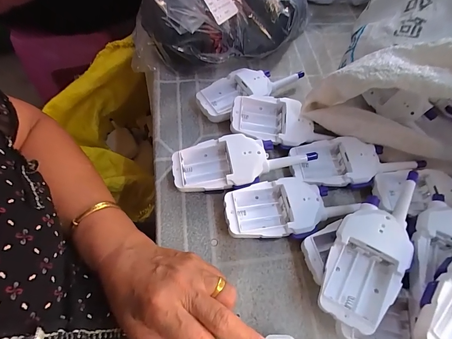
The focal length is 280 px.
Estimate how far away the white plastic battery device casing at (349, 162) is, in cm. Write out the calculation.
Endpoints: (291, 173), (424, 161)
Physical size ≈ 16.2 cm
Size in the image = √((424 − 291)² + (173 − 161)²) = 134 px
Depth = focal length × physical size / size in the image = 280 × 16.2 / 134 = 33.9 cm
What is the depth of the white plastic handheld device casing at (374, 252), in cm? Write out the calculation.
Endpoints: (413, 170), (354, 329)
Physical size ≈ 15.7 cm
Size in the image = √((413 − 354)² + (329 − 170)²) = 170 px
Depth = focal length × physical size / size in the image = 280 × 15.7 / 170 = 25.9 cm
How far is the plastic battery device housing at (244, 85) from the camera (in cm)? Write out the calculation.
Endpoints: (212, 122), (302, 71)
Physical size ≈ 15.1 cm
Size in the image = √((302 − 212)² + (122 − 71)²) = 103 px
Depth = focal length × physical size / size in the image = 280 × 15.1 / 103 = 41.0 cm
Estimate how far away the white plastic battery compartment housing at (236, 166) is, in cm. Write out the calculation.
Endpoints: (174, 185), (317, 154)
Physical size ≈ 17.3 cm
Size in the image = √((317 − 174)² + (185 − 154)²) = 146 px
Depth = focal length × physical size / size in the image = 280 × 17.3 / 146 = 33.2 cm
